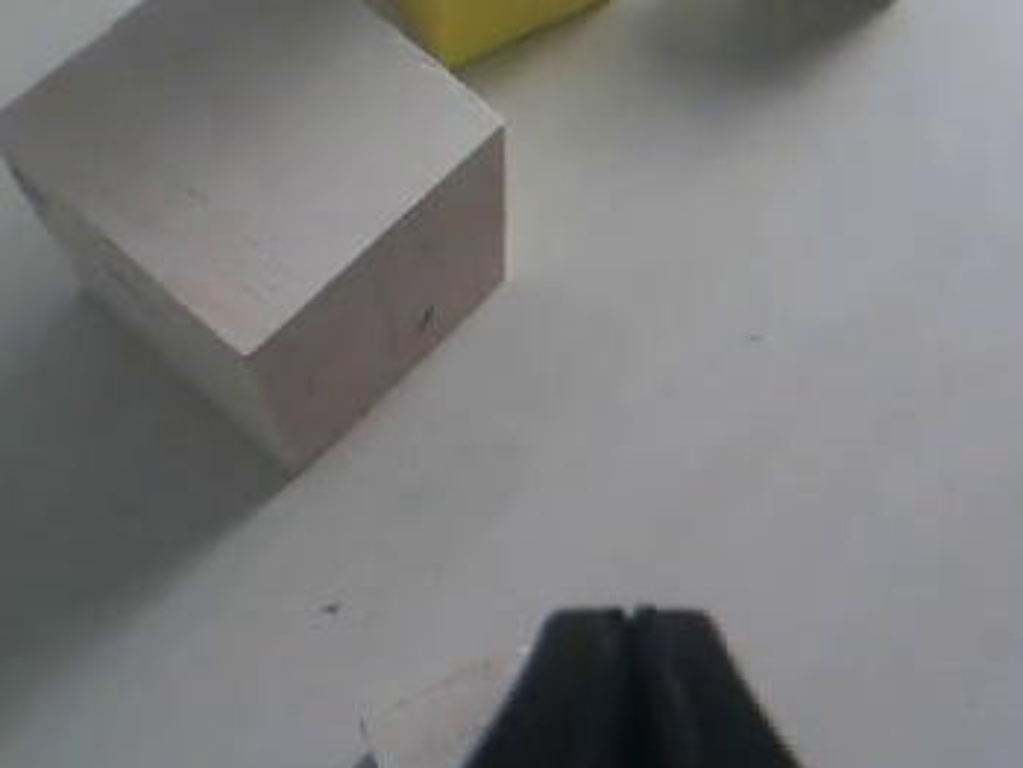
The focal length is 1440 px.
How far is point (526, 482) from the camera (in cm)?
36.9
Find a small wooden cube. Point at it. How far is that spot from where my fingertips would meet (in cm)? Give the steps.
Where the fingertips would meet: pixel (647, 717), depth: about 12.0 cm
Small wooden cube: pixel (253, 165), depth: about 31.1 cm
Ahead = object depth - fingertip depth = 31.1 - 12.0 = 19.1 cm
Right of the fingertips: about -8.2 cm
Down from the fingertips: about -6.8 cm
Distance = sqrt(ahead^2 + right^2 + down^2) = sqrt(19.1^2 + (-8.2)^2 + (-6.8)^2) = 21.9 cm
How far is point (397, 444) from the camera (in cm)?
37.1
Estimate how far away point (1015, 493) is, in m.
0.38
